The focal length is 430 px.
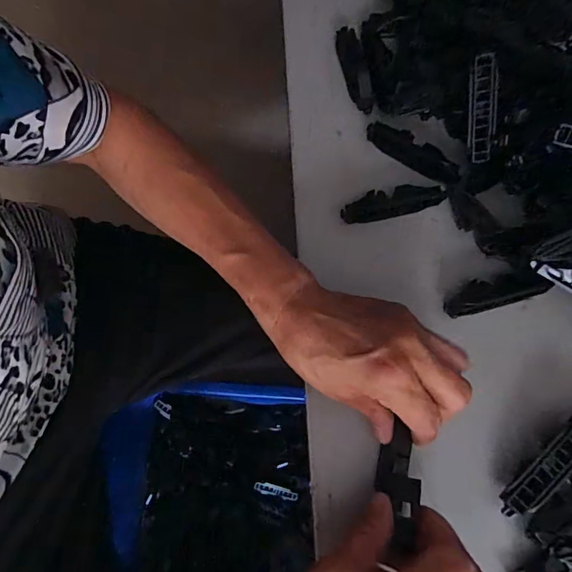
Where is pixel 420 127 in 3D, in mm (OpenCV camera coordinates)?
(107, -126, 343)

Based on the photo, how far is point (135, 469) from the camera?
71.2 centimetres

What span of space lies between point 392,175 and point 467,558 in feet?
0.84

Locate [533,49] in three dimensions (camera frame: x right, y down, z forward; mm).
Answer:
(179, -171, 314)

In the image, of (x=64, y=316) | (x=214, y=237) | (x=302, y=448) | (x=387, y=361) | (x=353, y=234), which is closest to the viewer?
(x=387, y=361)

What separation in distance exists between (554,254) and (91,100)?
1.062 ft

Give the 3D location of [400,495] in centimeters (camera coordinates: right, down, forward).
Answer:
(7.1, 12.9, 27.0)

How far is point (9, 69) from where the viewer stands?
22.5 cm

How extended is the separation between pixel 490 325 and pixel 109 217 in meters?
0.42

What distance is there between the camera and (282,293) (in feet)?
0.90

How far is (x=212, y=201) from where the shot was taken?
0.30 meters

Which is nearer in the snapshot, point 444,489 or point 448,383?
point 448,383

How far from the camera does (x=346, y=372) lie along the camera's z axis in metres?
0.25

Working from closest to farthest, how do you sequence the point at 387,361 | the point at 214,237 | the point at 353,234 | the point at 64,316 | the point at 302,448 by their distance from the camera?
the point at 387,361 < the point at 214,237 < the point at 353,234 < the point at 64,316 < the point at 302,448

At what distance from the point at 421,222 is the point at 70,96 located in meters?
0.26

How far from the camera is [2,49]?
223mm

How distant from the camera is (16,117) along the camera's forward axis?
0.24 meters

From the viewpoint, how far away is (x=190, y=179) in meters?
0.30

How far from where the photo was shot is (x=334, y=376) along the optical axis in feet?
0.84

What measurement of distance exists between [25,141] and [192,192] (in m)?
0.10

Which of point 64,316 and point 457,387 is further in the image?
point 64,316

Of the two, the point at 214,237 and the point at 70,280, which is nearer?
the point at 214,237

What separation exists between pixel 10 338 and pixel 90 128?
5.84 inches
